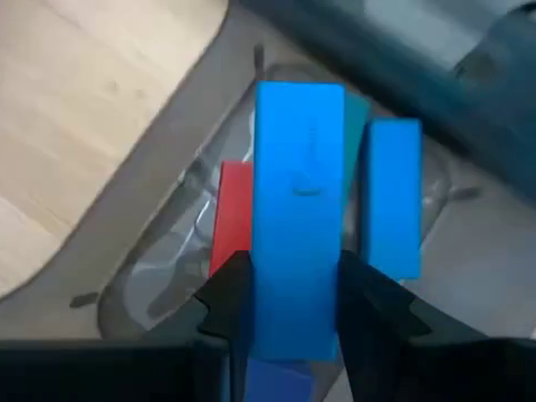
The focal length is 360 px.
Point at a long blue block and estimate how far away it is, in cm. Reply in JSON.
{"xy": [299, 107], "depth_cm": 9.5}
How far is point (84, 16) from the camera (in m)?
0.20
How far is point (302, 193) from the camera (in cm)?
9.5
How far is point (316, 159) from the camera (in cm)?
9.5
